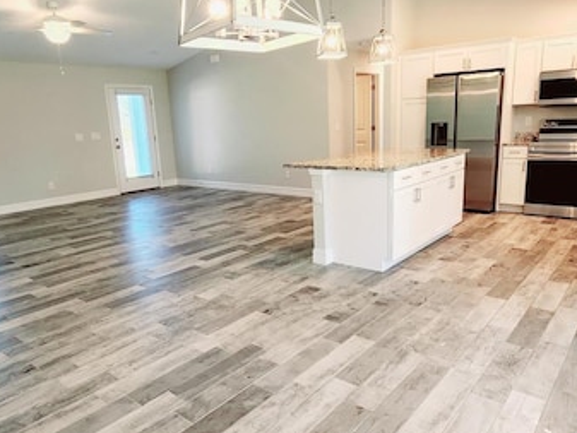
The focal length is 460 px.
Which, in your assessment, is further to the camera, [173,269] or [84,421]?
[173,269]

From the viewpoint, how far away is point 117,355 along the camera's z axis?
99.3 inches

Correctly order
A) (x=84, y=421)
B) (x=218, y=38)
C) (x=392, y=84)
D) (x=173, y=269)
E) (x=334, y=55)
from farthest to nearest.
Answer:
(x=392, y=84) > (x=173, y=269) > (x=334, y=55) > (x=218, y=38) > (x=84, y=421)

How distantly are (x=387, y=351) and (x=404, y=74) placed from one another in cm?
469

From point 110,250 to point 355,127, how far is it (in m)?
4.20

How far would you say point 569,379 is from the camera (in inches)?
82.7

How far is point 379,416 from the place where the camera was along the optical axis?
1896 mm

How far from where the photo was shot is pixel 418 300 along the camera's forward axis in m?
3.06

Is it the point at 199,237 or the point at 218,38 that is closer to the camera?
the point at 218,38

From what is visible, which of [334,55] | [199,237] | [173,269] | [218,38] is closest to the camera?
[218,38]

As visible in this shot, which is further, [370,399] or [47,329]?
[47,329]

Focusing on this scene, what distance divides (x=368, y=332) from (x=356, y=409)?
72 centimetres

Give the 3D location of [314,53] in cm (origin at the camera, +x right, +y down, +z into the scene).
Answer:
(38, -239, 673)

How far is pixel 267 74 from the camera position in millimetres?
7308

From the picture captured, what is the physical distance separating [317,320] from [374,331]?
363mm

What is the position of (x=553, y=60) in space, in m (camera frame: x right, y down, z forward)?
(3.05, -1.79, 5.22)

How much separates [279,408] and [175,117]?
25.3 ft

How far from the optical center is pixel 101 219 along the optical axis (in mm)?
6169

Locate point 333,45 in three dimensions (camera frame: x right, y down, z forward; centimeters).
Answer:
(32, -122, 327)

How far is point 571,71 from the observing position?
5.09 metres

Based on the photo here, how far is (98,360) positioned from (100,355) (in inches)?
2.3

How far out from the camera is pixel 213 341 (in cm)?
262

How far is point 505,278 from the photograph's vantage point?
3416 mm
